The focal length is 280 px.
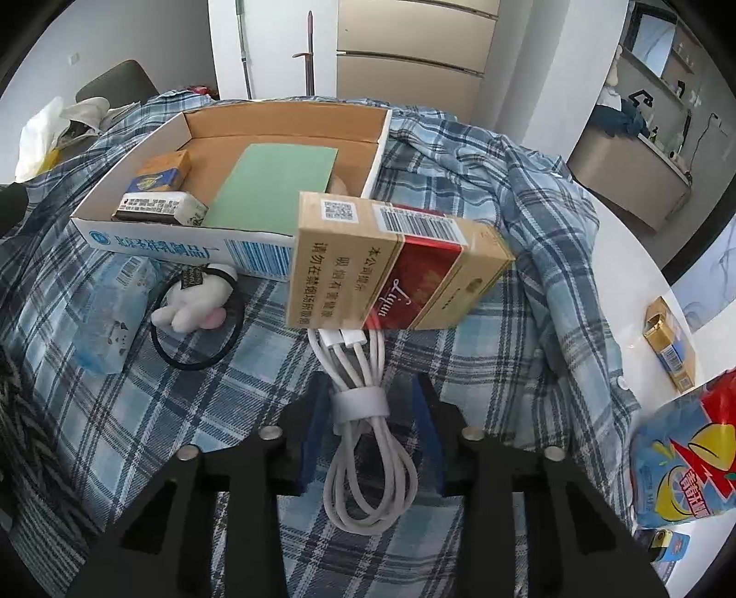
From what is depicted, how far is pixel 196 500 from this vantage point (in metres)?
0.05

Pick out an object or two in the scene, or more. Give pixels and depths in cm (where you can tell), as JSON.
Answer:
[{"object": "strapped white cable", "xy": [361, 414]}, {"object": "plaid cloth", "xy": [460, 368], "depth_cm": 13.6}]

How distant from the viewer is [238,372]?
0.416 feet

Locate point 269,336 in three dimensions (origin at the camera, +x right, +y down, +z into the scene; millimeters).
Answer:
(-50, 15, 138)

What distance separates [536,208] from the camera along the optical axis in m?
0.16

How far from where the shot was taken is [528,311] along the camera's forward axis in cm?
15.1

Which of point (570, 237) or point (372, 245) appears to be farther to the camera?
point (570, 237)

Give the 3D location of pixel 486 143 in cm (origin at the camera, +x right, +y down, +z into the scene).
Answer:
(11.6, -15.8, 22.2)

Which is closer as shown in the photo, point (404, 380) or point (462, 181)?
point (404, 380)

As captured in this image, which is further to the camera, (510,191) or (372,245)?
(510,191)

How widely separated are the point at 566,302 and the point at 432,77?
100.1 cm

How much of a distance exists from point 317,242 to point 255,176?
0.375ft

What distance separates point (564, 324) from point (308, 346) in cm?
12.9

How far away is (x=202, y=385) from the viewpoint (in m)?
0.12

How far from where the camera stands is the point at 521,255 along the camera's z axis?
16.1cm

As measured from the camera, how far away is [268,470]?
0.209ft

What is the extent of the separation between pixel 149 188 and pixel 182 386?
171 mm

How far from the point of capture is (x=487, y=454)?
6.6cm
